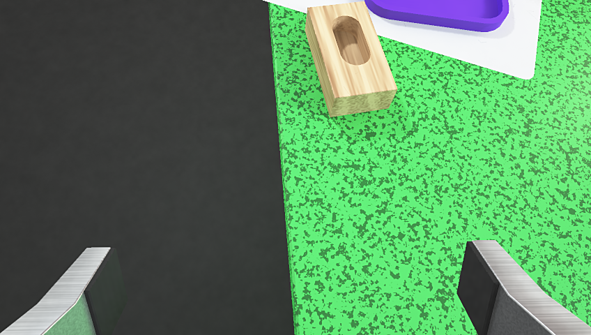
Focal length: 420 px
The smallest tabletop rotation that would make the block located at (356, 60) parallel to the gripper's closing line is 79 degrees.
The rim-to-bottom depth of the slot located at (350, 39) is 21mm.
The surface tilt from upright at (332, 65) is 90 degrees.
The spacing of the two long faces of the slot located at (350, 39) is 29mm.
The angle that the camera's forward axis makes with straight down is 26 degrees.
